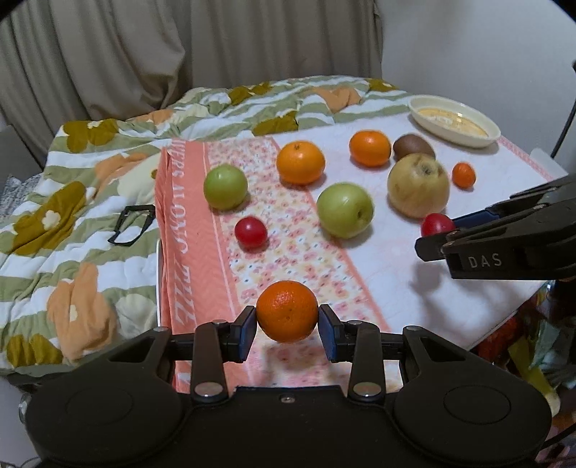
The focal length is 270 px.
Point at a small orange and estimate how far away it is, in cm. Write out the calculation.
Pixel: (287, 307)
Edge pixels: (287, 280), (287, 342)
Span in the image = 342 − 280 = 62 px
True span ≈ 3.5 cm
Depth = focal length × true span / span in the image = 270 × 3.5 / 62 = 15.2 cm
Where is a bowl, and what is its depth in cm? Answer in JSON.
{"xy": [446, 119], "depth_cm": 44.1}
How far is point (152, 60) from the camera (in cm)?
90.2
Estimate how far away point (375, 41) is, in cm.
113.5
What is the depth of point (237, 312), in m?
0.223
